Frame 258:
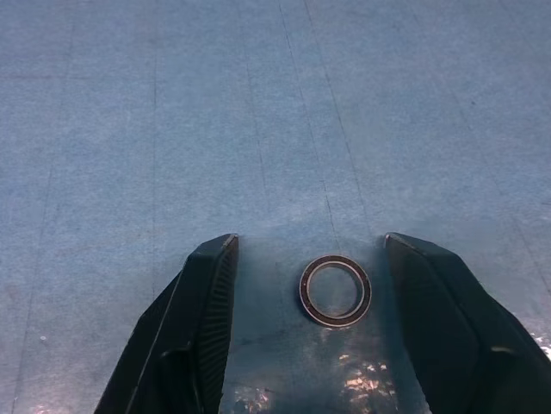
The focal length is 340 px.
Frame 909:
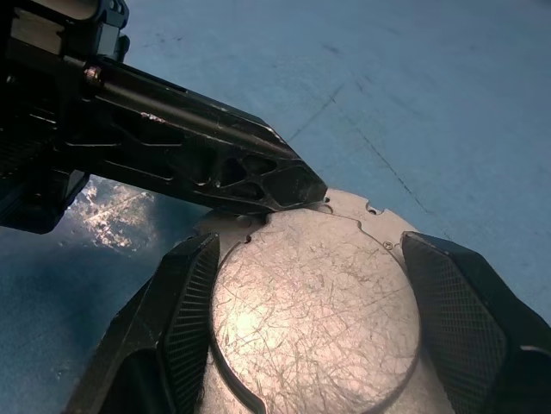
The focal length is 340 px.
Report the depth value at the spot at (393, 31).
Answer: 27.6 cm
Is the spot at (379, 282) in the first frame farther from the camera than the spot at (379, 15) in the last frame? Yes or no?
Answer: No
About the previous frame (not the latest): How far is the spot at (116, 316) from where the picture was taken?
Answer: 9.9 cm
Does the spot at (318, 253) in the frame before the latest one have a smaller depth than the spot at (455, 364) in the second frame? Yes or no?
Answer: No
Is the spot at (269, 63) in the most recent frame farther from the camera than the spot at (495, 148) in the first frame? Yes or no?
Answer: Yes
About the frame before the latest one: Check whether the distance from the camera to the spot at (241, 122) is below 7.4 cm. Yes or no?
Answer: No
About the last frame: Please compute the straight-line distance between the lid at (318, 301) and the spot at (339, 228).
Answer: 2.5 cm
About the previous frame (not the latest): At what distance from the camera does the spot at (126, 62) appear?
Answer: 14.4 cm
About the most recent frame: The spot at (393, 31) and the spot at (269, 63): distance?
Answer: 12.1 cm
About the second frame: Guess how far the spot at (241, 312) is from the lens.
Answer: 8.5 cm
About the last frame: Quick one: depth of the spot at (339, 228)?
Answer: 10.3 cm
